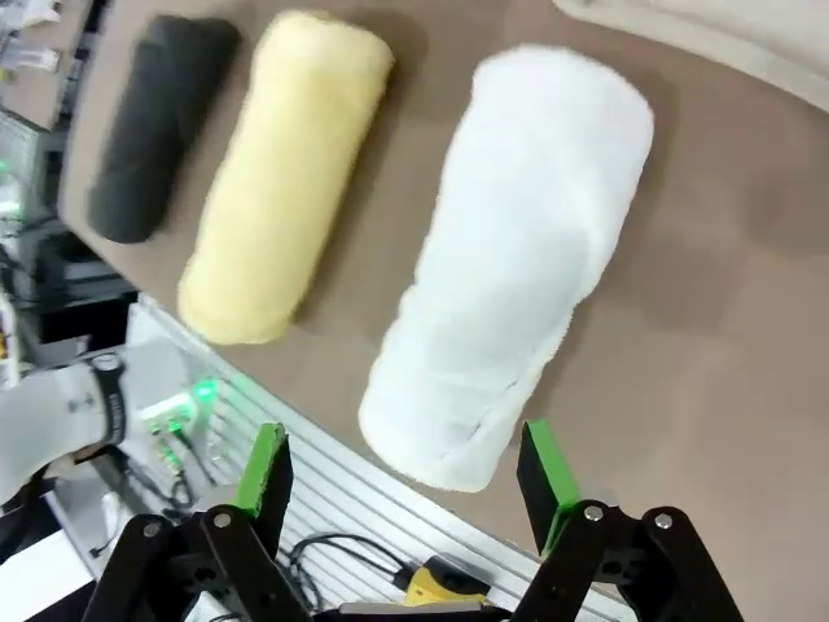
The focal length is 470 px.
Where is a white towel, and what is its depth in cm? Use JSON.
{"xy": [551, 143], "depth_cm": 16.2}
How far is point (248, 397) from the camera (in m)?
0.578
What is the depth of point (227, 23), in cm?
31.2
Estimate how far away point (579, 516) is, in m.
0.093
